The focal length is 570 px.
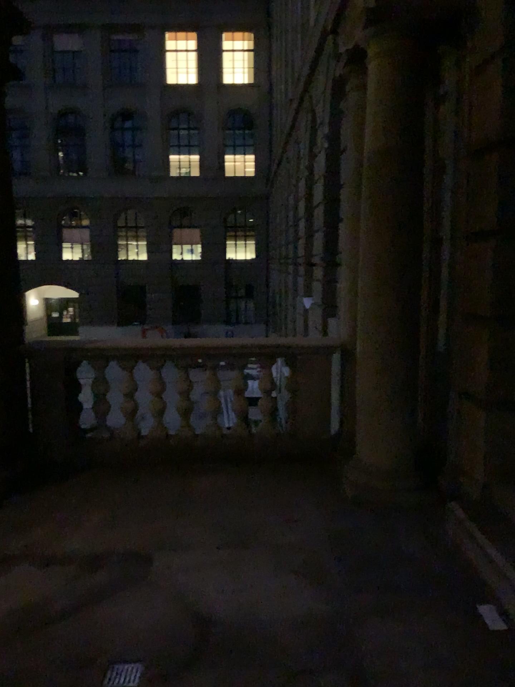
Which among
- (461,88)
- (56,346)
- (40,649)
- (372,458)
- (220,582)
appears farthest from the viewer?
(56,346)

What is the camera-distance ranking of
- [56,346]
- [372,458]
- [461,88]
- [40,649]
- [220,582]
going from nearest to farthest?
[40,649] → [220,582] → [461,88] → [372,458] → [56,346]

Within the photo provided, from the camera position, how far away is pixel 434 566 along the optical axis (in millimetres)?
3031

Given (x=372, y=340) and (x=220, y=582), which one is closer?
(x=220, y=582)

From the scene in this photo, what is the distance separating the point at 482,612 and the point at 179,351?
2827 mm

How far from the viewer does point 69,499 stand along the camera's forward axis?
3.92 meters

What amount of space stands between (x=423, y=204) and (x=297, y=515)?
2.45m

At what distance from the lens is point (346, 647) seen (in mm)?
2406

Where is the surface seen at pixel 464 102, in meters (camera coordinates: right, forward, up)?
(1.28, 3.50, 1.44)

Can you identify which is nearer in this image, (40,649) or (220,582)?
(40,649)

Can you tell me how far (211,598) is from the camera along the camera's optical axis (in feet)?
9.08

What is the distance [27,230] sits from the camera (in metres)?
4.52

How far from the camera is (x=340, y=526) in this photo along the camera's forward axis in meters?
3.51

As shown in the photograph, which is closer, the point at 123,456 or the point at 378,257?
the point at 378,257

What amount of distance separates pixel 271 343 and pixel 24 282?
80.5 inches

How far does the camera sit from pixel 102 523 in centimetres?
356

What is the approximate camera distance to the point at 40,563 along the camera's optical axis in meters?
3.09

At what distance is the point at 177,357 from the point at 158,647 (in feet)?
8.15

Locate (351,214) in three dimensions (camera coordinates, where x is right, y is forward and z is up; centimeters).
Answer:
(70, 422, 90)

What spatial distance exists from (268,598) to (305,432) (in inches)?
76.7

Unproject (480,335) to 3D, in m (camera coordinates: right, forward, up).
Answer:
(1.44, 3.66, 0.00)

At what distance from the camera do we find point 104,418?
461cm

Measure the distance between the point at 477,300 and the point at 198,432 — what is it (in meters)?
2.39
